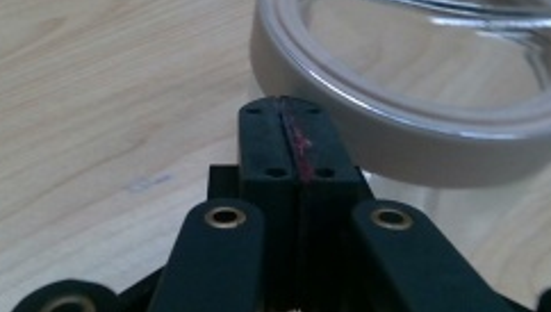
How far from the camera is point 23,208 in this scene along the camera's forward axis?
174 mm

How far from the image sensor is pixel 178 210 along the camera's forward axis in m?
0.18

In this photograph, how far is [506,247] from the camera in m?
0.19

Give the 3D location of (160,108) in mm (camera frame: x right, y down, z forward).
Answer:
(-50, -21, 211)

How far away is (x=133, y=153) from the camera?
19.5cm

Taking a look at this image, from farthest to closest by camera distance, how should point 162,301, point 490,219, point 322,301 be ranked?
point 490,219 → point 322,301 → point 162,301

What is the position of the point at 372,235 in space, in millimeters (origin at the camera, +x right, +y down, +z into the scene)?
(13, 11, 72)

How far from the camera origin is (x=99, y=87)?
0.21m

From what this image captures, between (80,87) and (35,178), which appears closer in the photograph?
(35,178)

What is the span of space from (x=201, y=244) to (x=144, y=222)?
116 millimetres

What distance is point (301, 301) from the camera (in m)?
0.09

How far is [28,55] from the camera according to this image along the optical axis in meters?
0.22

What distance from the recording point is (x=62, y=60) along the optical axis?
0.22 m

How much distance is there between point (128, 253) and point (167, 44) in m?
0.11

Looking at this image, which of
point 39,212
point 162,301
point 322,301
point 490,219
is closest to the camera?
point 162,301

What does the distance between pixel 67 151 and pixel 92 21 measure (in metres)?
0.08

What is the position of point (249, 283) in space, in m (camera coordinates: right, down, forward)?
(-0.003, 0.015, 0.061)

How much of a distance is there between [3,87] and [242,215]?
0.18 m

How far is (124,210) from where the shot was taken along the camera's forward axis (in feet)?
0.59

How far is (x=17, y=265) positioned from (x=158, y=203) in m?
0.05

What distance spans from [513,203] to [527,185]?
10 mm

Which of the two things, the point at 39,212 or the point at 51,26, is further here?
the point at 51,26

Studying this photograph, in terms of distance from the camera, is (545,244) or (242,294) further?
(545,244)
